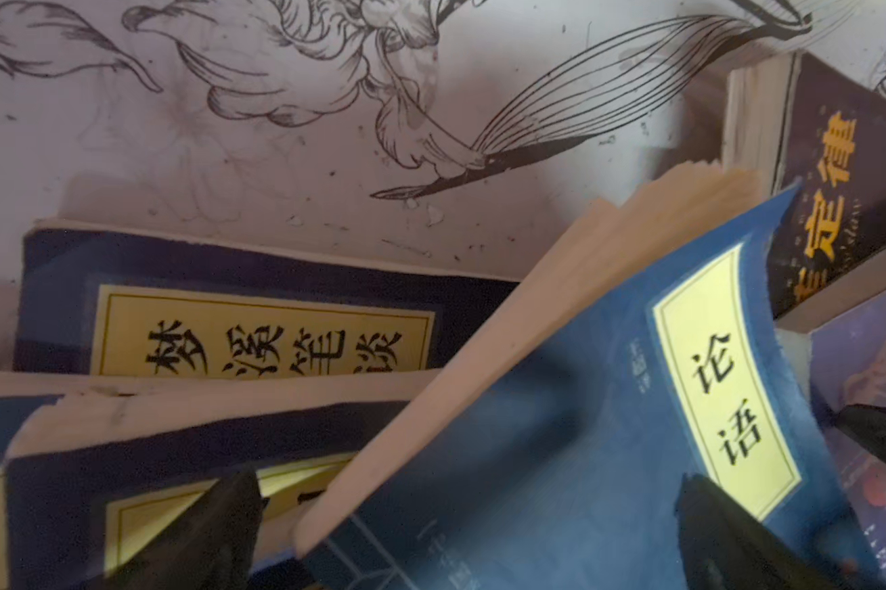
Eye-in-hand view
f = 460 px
Seen from the wrist camera, if the arm fetches the book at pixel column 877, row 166 and brings it back to the gripper's starting point, is the trip back a move to the left?
A: yes B: no
A

If every pixel's y were replaced by height minus y, which side would the book land on, right or left?
A: left B: right
B

